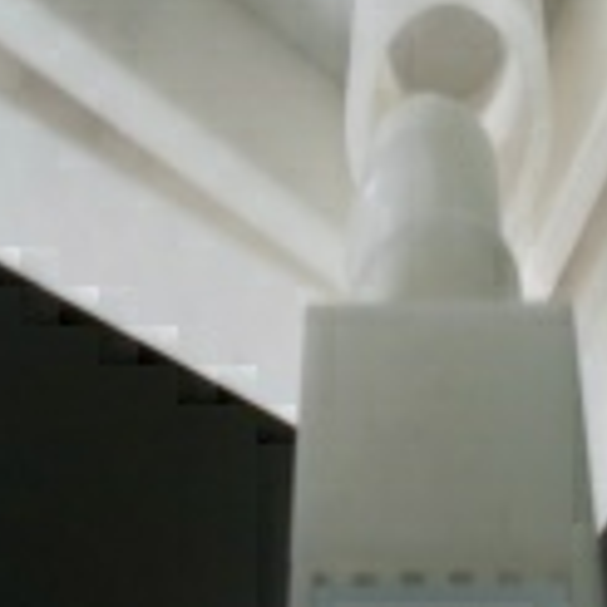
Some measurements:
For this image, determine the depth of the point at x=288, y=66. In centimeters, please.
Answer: About 14.7 cm
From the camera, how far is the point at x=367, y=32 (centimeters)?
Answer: About 11.8 cm
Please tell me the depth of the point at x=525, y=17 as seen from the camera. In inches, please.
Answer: About 4.5 in
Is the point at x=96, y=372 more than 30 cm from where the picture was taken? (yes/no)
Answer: No
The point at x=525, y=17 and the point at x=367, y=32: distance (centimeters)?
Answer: About 2.4 cm
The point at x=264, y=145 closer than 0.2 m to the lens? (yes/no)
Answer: Yes
